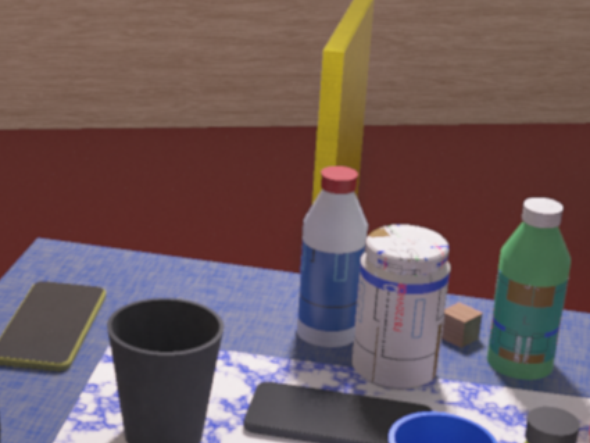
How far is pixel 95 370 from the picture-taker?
1.04 metres

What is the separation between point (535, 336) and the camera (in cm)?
105.3

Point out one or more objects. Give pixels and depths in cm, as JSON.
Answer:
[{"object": "bottle", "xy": [332, 261], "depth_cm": 106.4}, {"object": "cup", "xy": [164, 381], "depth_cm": 89.5}]

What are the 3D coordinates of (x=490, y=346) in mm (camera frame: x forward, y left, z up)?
(1082, -165, -106)

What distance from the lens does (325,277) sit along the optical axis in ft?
3.51

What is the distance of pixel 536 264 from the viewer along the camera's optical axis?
1.03m

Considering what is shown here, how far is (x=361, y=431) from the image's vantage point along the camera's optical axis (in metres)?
0.97

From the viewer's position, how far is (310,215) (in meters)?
1.07

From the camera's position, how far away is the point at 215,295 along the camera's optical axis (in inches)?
46.18

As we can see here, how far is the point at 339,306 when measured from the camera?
1.08 meters

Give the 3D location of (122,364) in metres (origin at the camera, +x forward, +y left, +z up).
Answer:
(0.902, 0.123, -0.102)
